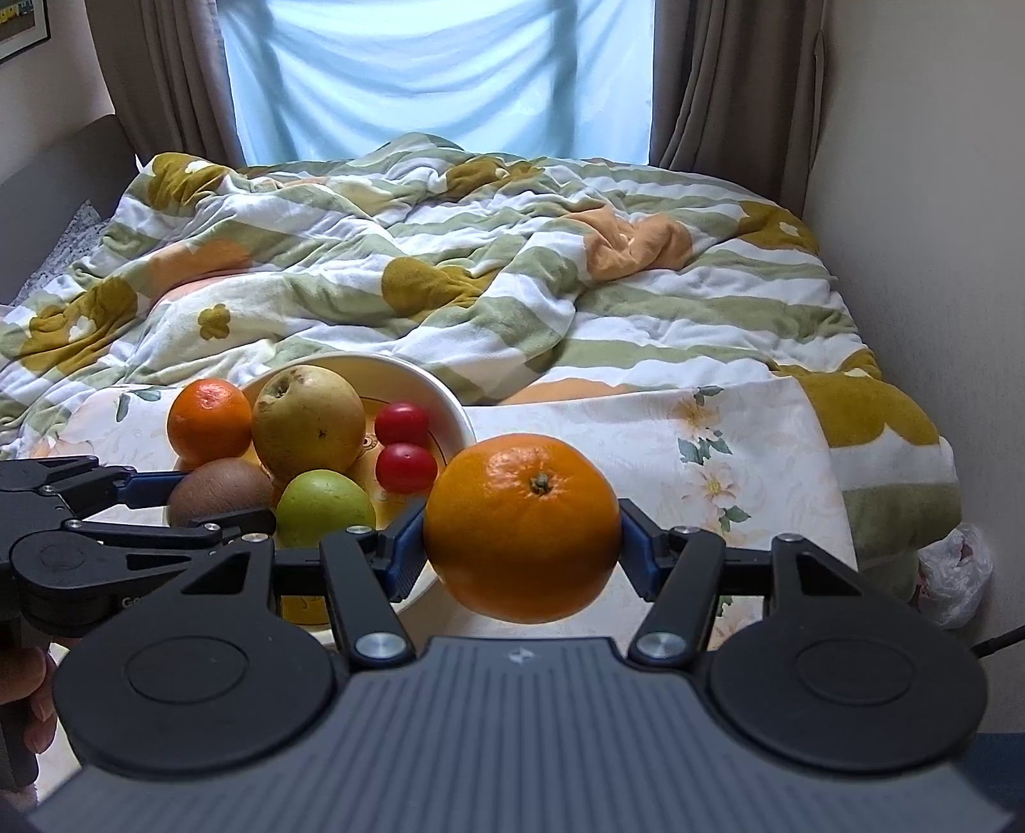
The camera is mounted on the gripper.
Input: Would nudging the orange at x=521, y=519 leftward in the camera's view give it more room from the small green apple at x=321, y=502? Return JSON.
Output: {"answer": "no"}
Input: If the orange at x=521, y=519 slides right in the image, does the sideways gap between it and the small green apple at x=321, y=502 get smaller? Return JSON.
Output: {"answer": "no"}
Input: Does `assert z(the orange at x=521, y=519) >= z(the small green apple at x=321, y=502)` pass, with z the distance along the camera's optical axis? Return JSON.
Output: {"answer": "no"}
